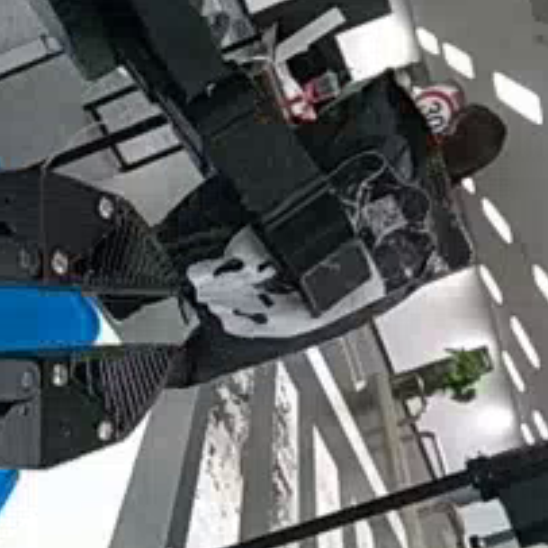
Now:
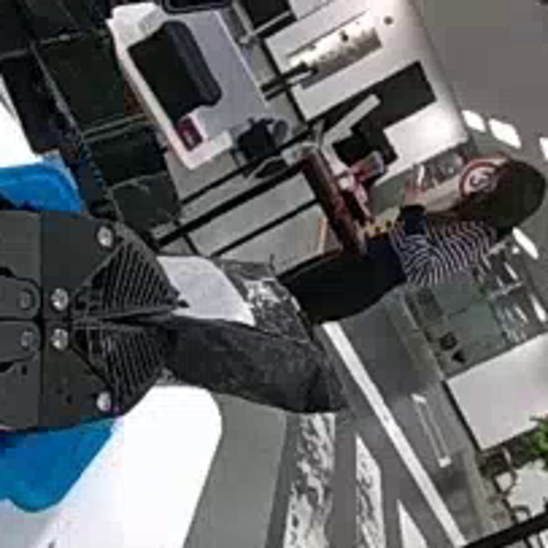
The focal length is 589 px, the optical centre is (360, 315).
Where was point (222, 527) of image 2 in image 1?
hidden
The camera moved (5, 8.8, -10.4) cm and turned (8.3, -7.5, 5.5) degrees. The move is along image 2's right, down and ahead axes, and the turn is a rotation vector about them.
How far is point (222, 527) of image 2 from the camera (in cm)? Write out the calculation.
Match in image 1: hidden, so can't triangulate
Depth by eye ~ 221.5 cm
